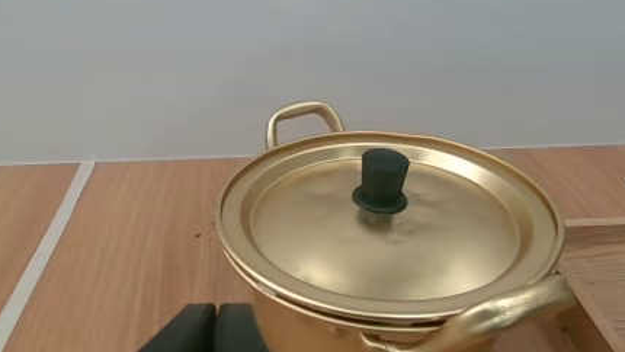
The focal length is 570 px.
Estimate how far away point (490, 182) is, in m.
0.309
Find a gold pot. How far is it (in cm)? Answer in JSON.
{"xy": [390, 250], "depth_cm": 25.4}
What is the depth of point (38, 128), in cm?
47.6
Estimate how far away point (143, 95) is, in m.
0.464
